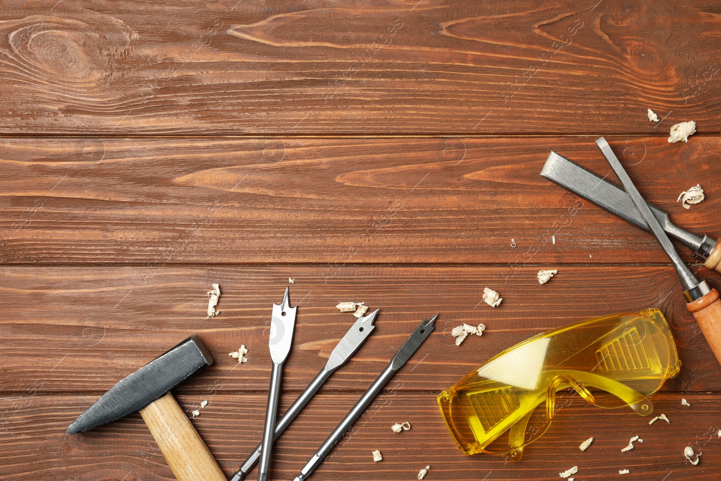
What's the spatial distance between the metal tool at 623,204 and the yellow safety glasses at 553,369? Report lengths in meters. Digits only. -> 0.123
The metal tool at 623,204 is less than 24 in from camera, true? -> Yes.
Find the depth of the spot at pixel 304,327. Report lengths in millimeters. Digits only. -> 340
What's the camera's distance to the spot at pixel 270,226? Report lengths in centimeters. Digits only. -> 34.2
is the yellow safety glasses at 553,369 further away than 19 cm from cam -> Yes.
